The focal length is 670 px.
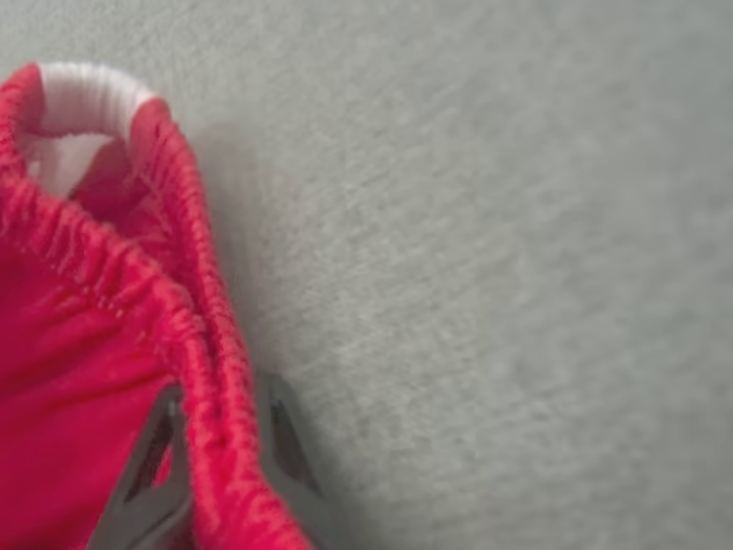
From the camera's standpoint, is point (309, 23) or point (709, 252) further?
point (309, 23)

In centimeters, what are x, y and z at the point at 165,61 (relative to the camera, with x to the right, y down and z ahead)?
(-4.5, -4.8, 14.7)

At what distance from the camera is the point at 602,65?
0.09 m

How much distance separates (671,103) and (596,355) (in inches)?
1.21

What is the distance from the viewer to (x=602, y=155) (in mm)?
90

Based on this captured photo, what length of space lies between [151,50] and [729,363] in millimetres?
130

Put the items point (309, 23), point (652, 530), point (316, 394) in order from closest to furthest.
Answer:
point (652, 530) → point (316, 394) → point (309, 23)

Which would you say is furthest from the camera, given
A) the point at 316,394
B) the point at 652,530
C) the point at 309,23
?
the point at 309,23

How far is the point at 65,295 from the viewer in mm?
110

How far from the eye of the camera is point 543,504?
7.9 centimetres

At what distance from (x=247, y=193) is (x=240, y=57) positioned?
3.2cm

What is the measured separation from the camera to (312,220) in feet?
0.36

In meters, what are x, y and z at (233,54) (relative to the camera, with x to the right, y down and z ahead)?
(-0.027, -0.044, 0.135)

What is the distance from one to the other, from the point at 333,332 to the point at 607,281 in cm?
3.6

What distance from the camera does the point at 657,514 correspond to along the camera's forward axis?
7.4 cm

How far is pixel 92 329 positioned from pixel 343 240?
0.155ft

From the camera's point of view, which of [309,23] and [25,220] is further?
[309,23]

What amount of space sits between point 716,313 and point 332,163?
57mm

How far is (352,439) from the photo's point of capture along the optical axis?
0.09 metres

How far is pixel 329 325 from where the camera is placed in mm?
101

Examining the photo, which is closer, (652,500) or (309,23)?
(652,500)

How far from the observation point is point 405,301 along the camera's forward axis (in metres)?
0.10

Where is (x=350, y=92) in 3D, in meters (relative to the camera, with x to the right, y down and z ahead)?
(-0.003, -0.030, 0.114)
